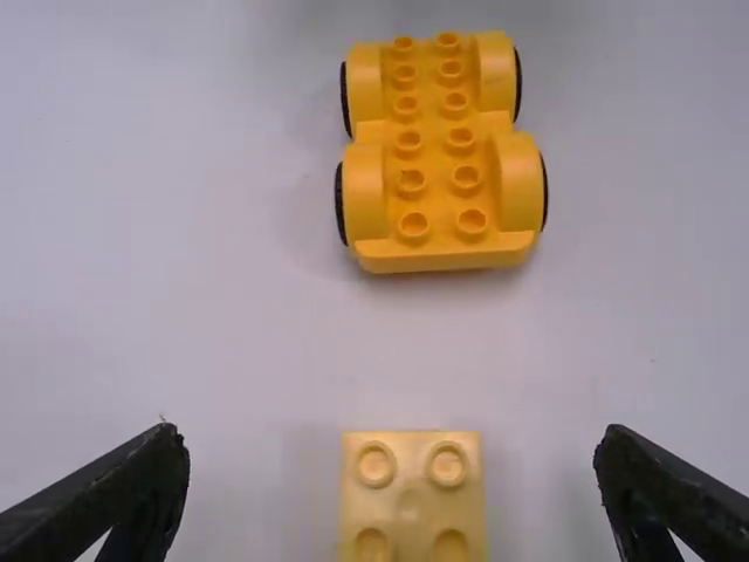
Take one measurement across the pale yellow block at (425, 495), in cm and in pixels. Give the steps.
Actual size ~ 3.1 cm
Opposite edges: (341, 495), (485, 495)
Size in pixels = 485 - 341 = 144 px
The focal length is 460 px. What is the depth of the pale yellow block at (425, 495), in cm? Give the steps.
Depth = focal length * actual size / size in pixels = 460 * 3.1 / 144 = 9.9 cm
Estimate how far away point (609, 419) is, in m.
0.121
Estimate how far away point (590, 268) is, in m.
0.142
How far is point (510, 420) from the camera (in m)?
0.123
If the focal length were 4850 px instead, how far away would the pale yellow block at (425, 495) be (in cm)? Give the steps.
Depth = focal length * actual size / size in pixels = 4850 * 3.1 / 144 = 104.4 cm
